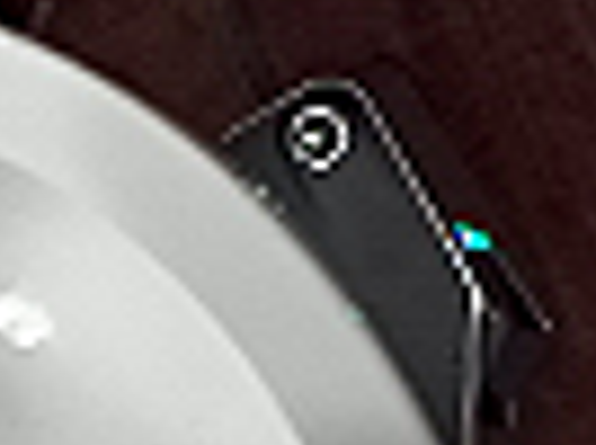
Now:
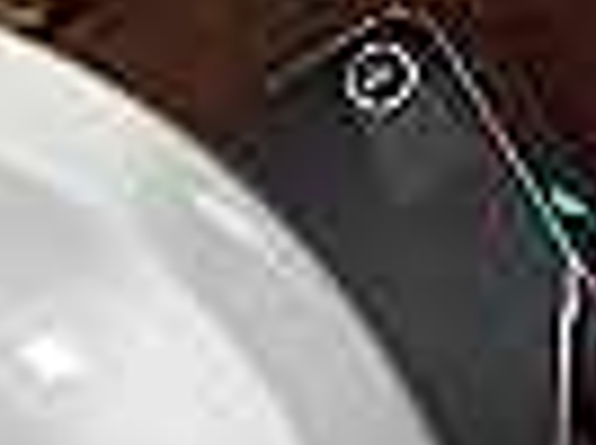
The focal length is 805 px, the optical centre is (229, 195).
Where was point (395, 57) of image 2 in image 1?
[328, 120]
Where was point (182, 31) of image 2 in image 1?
[130, 47]
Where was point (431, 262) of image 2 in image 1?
[363, 292]
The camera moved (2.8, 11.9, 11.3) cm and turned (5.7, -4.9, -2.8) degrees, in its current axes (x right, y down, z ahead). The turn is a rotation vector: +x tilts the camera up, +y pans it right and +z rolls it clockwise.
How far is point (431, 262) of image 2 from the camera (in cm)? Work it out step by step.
In image 1: (363, 292)
Lens distortion: small
Without the rotation = (363, 292) rotated by (-5.7, 4.9, 2.8) degrees = (431, 386)
Shift in y = 386 - 262 = 124 px
Pixels from centre = 386 - 195 = 191 px
Depth = (focal length * move down - pixels from centre * move ahead) / shift = (805 * 11.9 - 191 * 11.3) / 124 = (9579.5 - 2158.3) / 124 = 7421.2 / 124 = 59.8 cm
